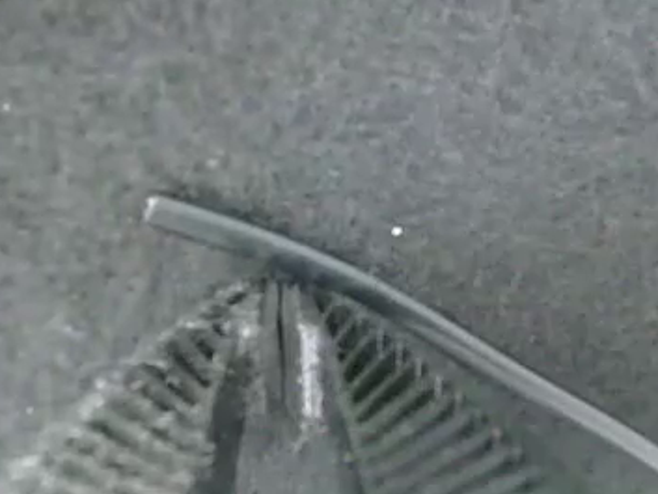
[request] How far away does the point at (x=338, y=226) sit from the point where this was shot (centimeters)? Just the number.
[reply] 11.6
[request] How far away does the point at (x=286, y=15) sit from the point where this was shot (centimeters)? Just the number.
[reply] 10.5
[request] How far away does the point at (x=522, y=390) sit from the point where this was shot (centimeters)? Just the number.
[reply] 12.6
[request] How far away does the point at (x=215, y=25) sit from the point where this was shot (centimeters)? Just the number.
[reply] 10.6
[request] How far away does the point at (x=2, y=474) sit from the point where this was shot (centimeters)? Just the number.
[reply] 12.9
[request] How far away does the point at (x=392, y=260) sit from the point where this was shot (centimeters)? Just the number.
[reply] 11.8
